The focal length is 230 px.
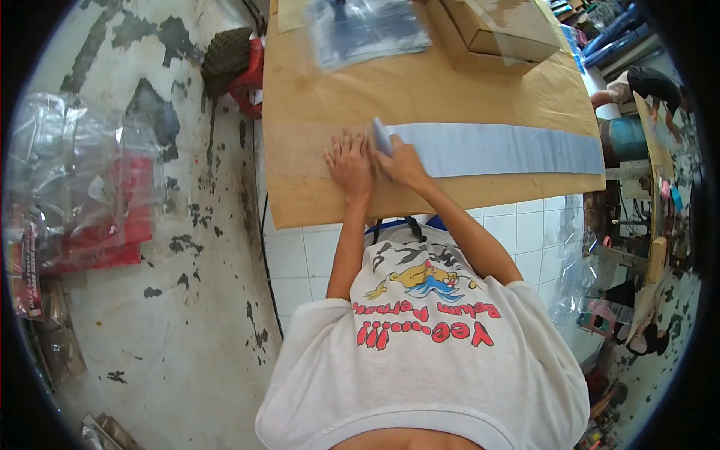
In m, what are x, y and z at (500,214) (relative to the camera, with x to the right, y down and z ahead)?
(0.972, -0.045, 1.322)

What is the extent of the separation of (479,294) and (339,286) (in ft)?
0.878

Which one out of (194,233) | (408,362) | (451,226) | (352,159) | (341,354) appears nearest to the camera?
(408,362)

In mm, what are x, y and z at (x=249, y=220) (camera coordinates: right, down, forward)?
(-632, -2, 1284)

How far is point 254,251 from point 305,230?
347mm

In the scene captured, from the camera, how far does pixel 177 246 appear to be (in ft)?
2.220

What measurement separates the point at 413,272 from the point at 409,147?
9.25 inches

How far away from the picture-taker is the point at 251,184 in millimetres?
1308

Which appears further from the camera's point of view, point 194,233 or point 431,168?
point 194,233

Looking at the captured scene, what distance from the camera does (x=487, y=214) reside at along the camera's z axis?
4.436 ft

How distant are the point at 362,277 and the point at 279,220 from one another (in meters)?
0.270

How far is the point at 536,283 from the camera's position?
4.349ft

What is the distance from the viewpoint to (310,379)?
0.206 metres

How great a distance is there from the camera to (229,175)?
1.084 metres

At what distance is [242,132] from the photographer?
120.9cm

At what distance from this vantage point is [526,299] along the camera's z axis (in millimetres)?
244

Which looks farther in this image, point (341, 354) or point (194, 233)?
point (194, 233)

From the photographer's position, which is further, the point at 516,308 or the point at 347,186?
the point at 347,186

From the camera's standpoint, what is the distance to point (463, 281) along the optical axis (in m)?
0.277

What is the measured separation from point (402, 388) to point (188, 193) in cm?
98.2

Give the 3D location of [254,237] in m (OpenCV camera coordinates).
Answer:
(-0.625, 0.102, 1.334)

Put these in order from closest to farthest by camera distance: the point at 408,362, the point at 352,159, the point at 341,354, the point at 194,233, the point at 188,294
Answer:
the point at 408,362, the point at 341,354, the point at 352,159, the point at 188,294, the point at 194,233

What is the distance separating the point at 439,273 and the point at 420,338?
0.445 ft
